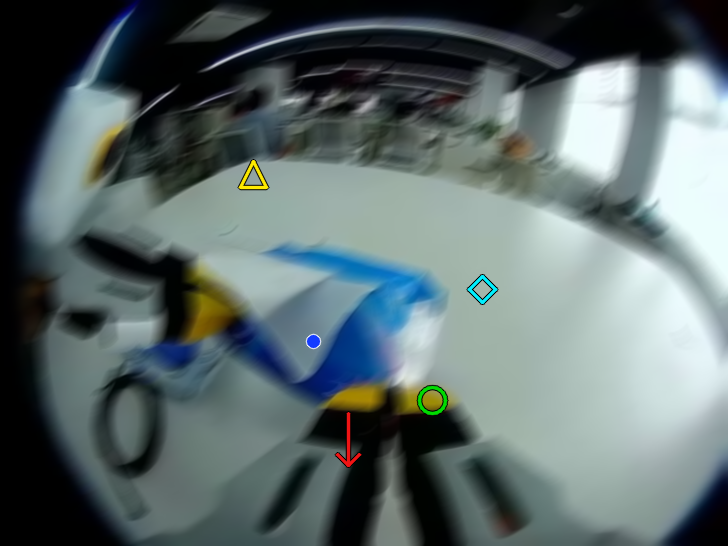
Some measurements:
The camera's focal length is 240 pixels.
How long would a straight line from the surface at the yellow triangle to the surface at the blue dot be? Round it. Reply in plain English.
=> My estimate is 81 cm.
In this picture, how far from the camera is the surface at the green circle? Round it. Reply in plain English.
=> The depth is 9 cm.
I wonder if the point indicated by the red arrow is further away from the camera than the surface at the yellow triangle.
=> No.
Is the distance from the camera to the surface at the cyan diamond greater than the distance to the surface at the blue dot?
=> Yes.
